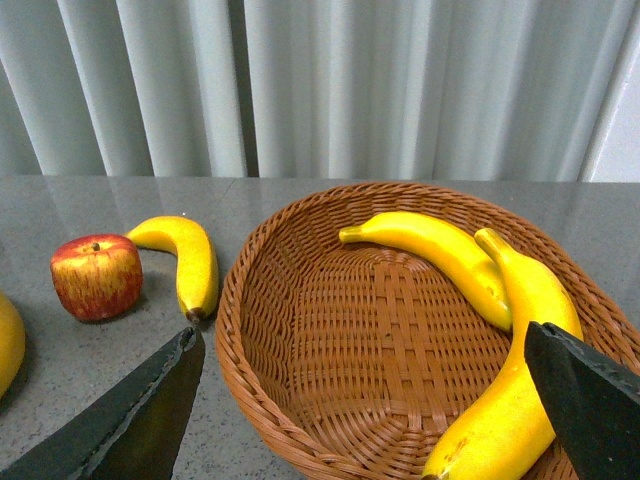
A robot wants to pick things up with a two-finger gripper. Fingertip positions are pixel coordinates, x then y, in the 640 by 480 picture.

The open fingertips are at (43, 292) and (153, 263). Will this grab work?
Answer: Yes

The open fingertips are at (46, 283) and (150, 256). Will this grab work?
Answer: Yes

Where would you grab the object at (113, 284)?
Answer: [[42, 295], [154, 262]]

